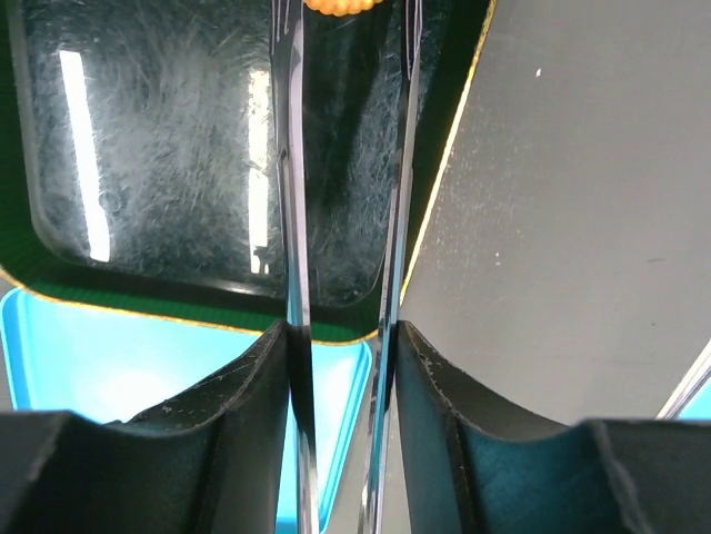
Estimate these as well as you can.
Verify: pixel [448, 381] has smaller depth from the camera than pixel [123, 221]. Return JSON.
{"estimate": true}
Verify: pixel [621, 41] has smaller depth from the camera than pixel [558, 354]. Return JSON.
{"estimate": true}
Quick one: depth of pixel [579, 323]? Use cm. Return JSON.
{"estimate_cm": 24.0}
Pixel [621, 41] to pixel [558, 354], how far? Use cm. Return JSON.
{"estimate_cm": 16.0}
How far is pixel [180, 373] from me, looking through this camera? Use cm. Return JSON.
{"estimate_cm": 24.2}
Distance of pixel [428, 241] from the lens? Use cm. Return JSON.
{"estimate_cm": 21.3}
